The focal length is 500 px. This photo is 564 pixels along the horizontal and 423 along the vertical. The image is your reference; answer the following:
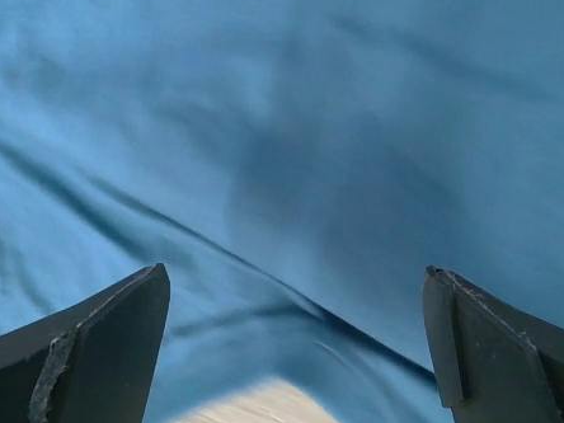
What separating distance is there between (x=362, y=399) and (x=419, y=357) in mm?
37

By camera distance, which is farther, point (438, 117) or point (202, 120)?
point (202, 120)

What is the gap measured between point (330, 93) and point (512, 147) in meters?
0.075

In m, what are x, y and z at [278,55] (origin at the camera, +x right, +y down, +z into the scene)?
(-0.001, -0.065, 0.209)

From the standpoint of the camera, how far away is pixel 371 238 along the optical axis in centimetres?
21.5

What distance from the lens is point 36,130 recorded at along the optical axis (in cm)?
26.1

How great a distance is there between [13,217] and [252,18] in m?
0.175

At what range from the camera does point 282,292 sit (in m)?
0.235

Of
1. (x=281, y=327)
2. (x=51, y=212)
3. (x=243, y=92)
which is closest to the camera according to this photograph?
(x=243, y=92)

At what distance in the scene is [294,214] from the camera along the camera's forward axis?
224 mm

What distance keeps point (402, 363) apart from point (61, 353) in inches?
6.75

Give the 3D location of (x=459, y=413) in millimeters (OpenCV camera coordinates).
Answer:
(44, 51, 121)

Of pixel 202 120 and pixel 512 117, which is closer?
pixel 512 117

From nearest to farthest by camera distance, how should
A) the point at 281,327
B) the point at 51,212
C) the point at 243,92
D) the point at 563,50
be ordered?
the point at 563,50 < the point at 243,92 < the point at 281,327 < the point at 51,212

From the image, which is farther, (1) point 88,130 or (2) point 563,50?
(1) point 88,130

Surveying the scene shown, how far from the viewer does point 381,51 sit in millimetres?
195

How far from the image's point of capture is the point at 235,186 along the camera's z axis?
0.754 feet

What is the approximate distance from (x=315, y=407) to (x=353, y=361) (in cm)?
3.5

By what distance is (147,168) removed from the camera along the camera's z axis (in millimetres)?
242

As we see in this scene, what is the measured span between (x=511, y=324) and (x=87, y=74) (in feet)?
0.720

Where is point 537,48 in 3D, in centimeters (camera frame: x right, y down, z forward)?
(9.3, -5.9, 17.7)

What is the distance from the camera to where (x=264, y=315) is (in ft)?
0.792

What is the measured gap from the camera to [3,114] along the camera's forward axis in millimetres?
265
